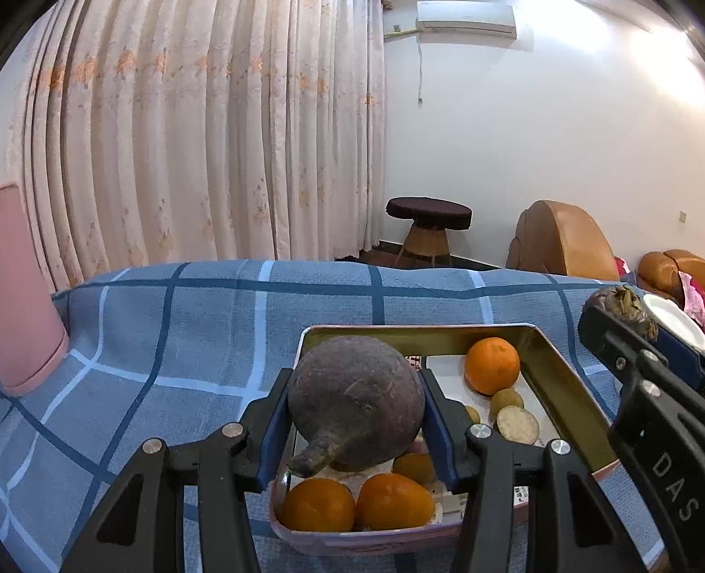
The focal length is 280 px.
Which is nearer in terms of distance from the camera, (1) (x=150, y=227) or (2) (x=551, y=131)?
(1) (x=150, y=227)

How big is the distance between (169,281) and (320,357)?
0.247 meters

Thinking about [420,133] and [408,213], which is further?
[420,133]

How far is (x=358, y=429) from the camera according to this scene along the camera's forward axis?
7.7 cm

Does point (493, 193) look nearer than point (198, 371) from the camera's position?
No

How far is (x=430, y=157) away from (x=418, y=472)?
2457 mm

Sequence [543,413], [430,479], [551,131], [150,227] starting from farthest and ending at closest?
[551,131] > [150,227] > [543,413] > [430,479]

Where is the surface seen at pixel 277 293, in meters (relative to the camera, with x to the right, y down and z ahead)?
(-0.068, 0.006, 0.250)

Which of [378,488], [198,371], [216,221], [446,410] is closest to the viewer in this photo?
[446,410]

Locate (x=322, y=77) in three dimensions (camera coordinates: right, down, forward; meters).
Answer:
(-0.183, -1.258, 1.365)

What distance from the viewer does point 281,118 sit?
118.9 centimetres

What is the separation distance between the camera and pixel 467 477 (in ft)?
0.191

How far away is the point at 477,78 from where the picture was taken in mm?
1673

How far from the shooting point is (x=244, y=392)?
20.1 centimetres

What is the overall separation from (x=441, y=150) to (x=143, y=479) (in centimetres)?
251.6

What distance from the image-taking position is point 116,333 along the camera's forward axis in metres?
0.226

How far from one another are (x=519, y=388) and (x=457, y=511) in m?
0.128

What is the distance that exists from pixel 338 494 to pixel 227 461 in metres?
0.078

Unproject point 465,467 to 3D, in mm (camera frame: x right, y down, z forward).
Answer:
(31, 49, 61)

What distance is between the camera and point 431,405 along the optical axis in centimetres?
8.8

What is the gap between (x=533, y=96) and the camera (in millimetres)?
1528

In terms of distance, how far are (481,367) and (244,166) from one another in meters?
1.254

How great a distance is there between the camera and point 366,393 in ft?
0.260
